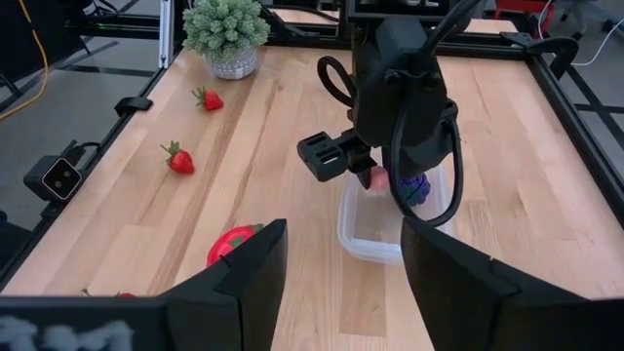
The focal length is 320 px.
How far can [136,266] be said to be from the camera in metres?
0.363

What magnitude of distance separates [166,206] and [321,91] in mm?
330

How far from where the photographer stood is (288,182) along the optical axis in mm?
444

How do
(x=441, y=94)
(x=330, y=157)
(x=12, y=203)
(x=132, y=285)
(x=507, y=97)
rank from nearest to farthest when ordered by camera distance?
(x=441, y=94) < (x=330, y=157) < (x=132, y=285) < (x=507, y=97) < (x=12, y=203)

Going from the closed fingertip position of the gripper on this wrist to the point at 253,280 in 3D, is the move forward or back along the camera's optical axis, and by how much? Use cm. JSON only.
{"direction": "back", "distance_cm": 4.4}

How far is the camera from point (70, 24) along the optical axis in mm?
700

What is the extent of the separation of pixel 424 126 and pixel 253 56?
0.449 m

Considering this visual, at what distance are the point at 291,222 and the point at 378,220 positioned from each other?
0.367 feet

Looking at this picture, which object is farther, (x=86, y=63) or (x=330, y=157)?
(x=86, y=63)

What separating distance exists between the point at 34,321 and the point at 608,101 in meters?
2.684

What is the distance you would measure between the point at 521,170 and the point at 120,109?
2.151ft

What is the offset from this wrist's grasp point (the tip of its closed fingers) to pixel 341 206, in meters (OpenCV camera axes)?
(0.027, 0.018, 0.308)

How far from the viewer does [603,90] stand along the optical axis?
6.585ft

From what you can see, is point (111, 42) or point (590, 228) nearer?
point (590, 228)

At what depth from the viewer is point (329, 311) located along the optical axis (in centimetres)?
33.3

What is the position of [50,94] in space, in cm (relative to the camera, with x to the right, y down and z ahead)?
(-169.1, -54.1, 201.2)

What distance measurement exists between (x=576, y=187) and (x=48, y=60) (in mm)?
2935

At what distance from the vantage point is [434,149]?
28.6 cm

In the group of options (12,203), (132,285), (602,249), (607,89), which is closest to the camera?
(132,285)

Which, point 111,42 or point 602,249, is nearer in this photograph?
point 602,249

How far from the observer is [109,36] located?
0.716m

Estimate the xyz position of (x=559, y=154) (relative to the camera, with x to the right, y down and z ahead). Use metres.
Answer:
(0.374, -0.036, 0.477)

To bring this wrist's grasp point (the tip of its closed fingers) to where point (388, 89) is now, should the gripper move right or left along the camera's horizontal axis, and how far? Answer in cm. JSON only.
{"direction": "right", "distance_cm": 3.9}

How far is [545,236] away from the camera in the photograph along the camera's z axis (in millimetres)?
388

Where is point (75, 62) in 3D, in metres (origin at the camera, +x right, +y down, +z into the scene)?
(-1.710, -0.830, 2.250)

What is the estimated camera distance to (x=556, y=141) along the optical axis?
0.495 meters

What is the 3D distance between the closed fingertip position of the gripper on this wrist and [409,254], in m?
0.023
